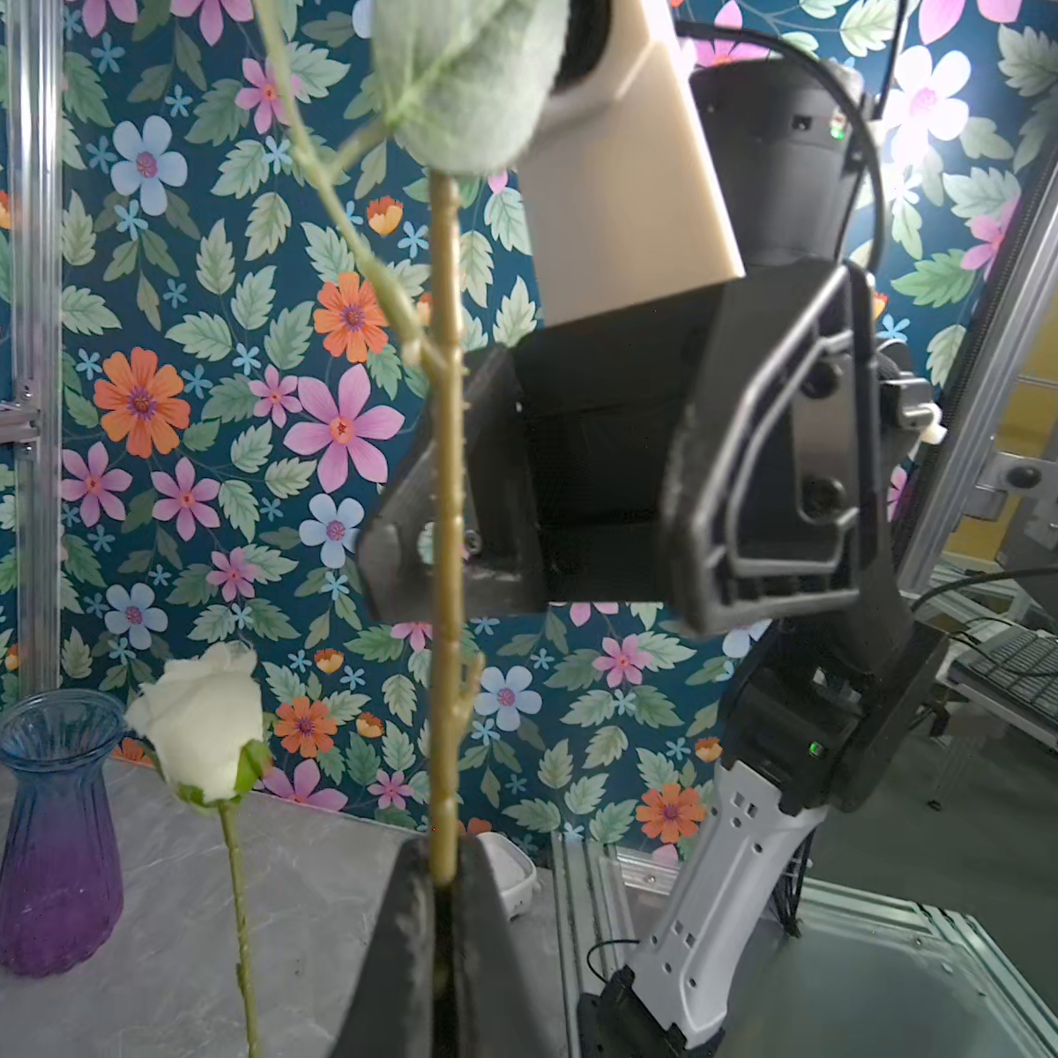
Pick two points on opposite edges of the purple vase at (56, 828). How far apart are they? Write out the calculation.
True span: about 24.3 cm
Edge pixels: (56, 973), (57, 690)
Span in pixels = sqrt((57 - 56)^2 + (973 - 690)^2) = 283 px
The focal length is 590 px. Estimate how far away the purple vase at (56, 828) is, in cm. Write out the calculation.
Distance = focal length * true span / span in pixels = 590 * 24.3 / 283 = 50.7 cm
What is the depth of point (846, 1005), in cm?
67.9
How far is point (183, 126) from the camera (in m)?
0.638
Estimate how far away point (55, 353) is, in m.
0.712
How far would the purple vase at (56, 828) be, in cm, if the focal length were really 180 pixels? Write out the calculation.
Distance = focal length * true span / span in pixels = 180 * 24.3 / 283 = 15.5 cm
